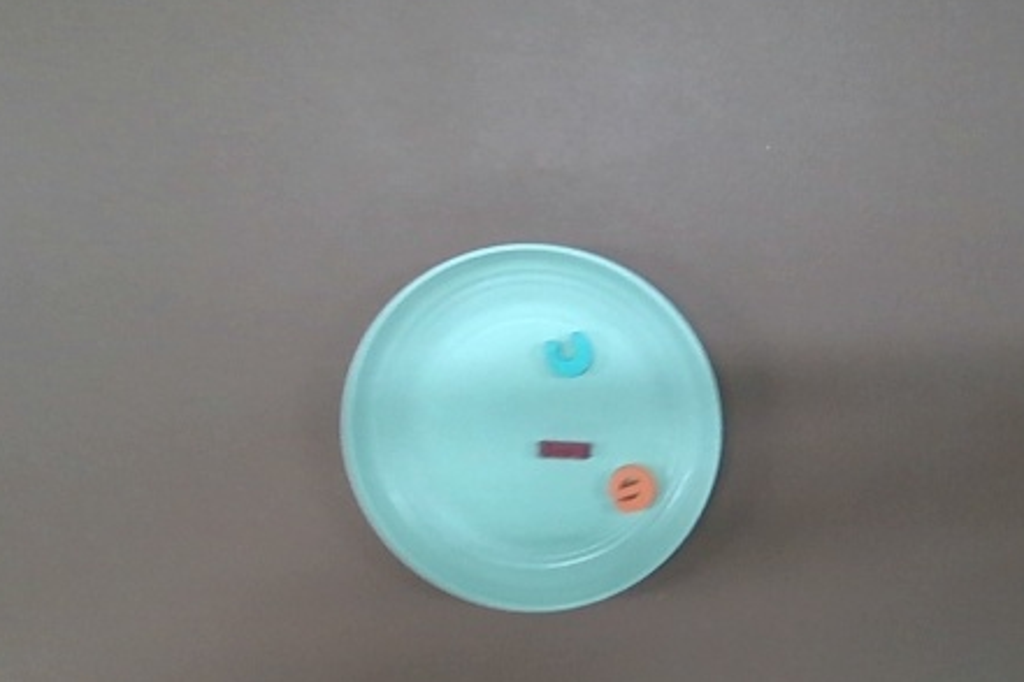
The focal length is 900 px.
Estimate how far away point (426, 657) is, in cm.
53.6
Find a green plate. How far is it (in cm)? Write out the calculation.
Location: (456, 388)
Edge pixels: (342, 429), (720, 429)
Apparent size = 720 - 342 = 378 px
Real size ≈ 19.7 cm
Depth = focal length × real size / apparent size = 900 × 19.7 / 378 = 46.9 cm
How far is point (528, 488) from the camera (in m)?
0.50
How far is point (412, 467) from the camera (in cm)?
49.5
